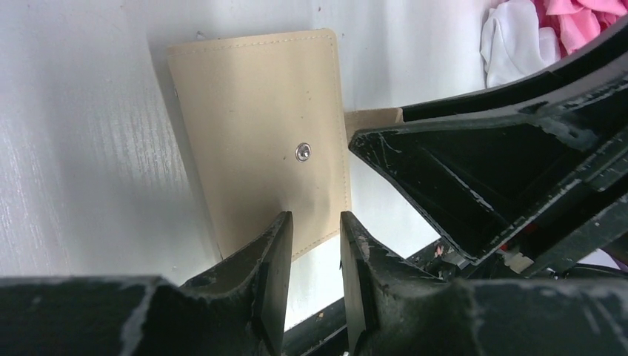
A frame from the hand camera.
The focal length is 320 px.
[request] Give me the depth of the spot at pixel (576, 205). Give it in centimeters. No need to be exact. Format: JSON
[reply] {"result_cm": 12}
[request] Is the spot at pixel (78, 107) less than 20 cm from the camera? Format: JSON
[reply] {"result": true}
[request] Tell me the distance between the spot at pixel (78, 107) and the spot at pixel (415, 76). Give it in centimeters. No need to be exact. Format: JSON
[reply] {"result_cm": 21}
[request] Length of the straight line joining the spot at pixel (1, 122) and the spot at pixel (576, 205) (centimeters)? No need to be exact. Format: JSON
[reply] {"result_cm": 19}
[request] What's the z-distance of the spot at pixel (1, 122) from the camera (centimeters)? No need to be exact. Format: JSON
[reply] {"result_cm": 9}
[request] For this photo, is the spot at pixel (121, 199) or the spot at pixel (308, 310) closer to the camera? Format: JSON
[reply] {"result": "spot at pixel (121, 199)"}
